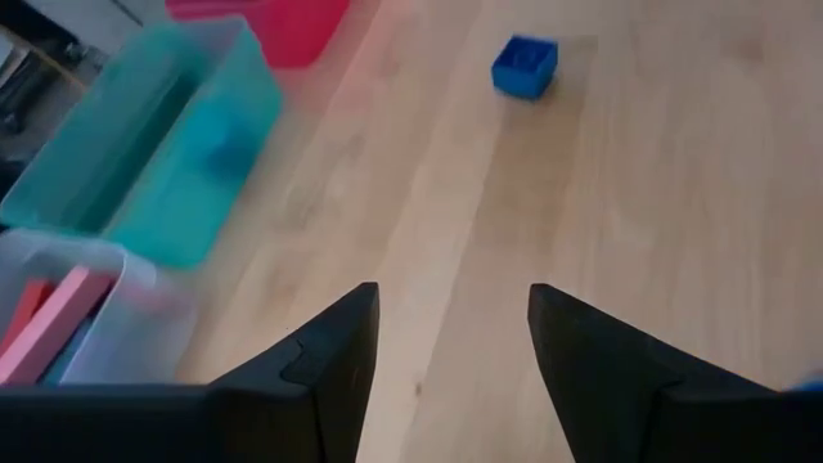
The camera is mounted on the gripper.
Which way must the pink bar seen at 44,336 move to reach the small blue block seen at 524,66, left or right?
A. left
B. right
B
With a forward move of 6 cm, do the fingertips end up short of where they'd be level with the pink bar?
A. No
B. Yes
B
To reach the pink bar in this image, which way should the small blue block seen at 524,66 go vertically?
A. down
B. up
A
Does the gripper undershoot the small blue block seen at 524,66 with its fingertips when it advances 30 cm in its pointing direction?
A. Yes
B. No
B
